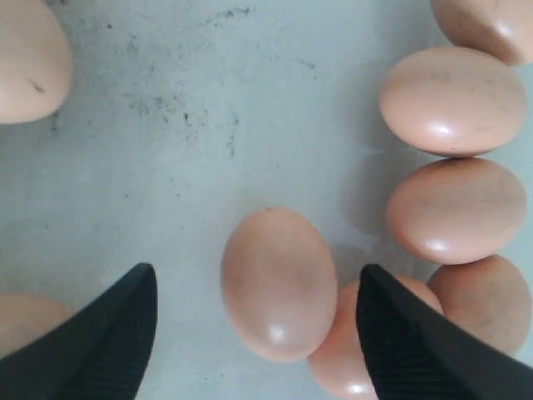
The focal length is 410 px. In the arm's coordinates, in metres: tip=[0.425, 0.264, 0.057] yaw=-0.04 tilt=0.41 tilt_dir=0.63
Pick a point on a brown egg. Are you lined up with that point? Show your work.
Brown egg: at (458, 210)
Going straight down, the gripper lands at: (239, 266)
Gap right in the picture ~ 0.083 m
Gap up in the picture ~ 0.019 m
Picture right, in the arm's axes = (cos(yaw), sin(yaw)) = (cos(-0.04), sin(-0.04)) = (0.999, -0.040)
Picture up, in the arm's axes = (-sin(yaw), cos(yaw)) = (0.040, 0.999)
Move = gap right * picture right + gap up * picture up = 0.083 * (0.999, -0.040) + 0.019 * (0.040, 0.999) = (0.084, 0.016) m
Goal = tip + move = (0.425, 0.264) + (0.084, 0.016) = (0.509, 0.280) m
Distance to move = sqrt(0.084**2 + 0.016**2) = 0.086 m
Lined up (within 0.02 m)? 0.086 >= 0.02, so no
